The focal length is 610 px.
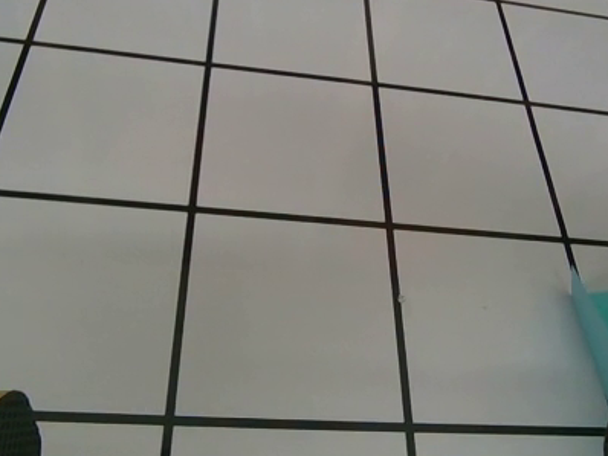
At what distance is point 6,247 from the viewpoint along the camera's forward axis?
0.27 meters

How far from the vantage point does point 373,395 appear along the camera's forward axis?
0.26m

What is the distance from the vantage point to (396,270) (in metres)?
0.30

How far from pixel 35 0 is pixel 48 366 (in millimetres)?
223

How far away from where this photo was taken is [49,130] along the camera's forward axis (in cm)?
30.5

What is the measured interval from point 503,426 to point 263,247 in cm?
13.4

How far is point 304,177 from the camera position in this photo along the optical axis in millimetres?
317

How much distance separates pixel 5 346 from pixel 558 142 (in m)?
0.32

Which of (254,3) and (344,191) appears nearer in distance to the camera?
(344,191)

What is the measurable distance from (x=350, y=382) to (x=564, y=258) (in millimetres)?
139

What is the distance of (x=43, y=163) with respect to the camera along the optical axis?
29.5 centimetres

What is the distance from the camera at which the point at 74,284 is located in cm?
26.6

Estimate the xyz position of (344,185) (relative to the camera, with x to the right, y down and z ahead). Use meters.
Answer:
(0.021, -0.023, 0.319)

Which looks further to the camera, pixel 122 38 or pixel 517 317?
pixel 122 38

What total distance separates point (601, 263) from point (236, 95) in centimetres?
22.0

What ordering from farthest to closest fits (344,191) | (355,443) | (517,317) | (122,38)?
(122,38) → (344,191) → (517,317) → (355,443)

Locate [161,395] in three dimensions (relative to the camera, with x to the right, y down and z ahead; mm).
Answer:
(-58, 68, 248)

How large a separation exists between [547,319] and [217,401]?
0.17 m

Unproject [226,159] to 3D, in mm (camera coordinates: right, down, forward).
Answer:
(-40, -36, 314)

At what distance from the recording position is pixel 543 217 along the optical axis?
33.1cm

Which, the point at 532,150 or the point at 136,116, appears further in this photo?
the point at 532,150

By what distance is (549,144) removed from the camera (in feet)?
1.19

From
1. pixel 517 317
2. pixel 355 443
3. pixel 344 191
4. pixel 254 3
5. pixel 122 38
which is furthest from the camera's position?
pixel 254 3
